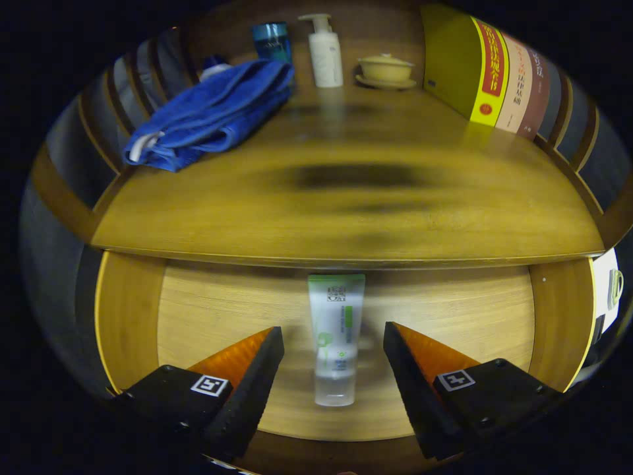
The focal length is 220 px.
Which would the camera see as farther away: the open drawer at 201,310 or the point at 423,173? Reply in plain English.
Farther: the open drawer at 201,310
How far off is the point at 449,266 from whoever took this picture in m? Reply in plain English.
It's roughly 0.108 meters from the lens.
Depth reading at the point at 427,361 in m? Reply in plain English.
Looks like 0.080 meters.
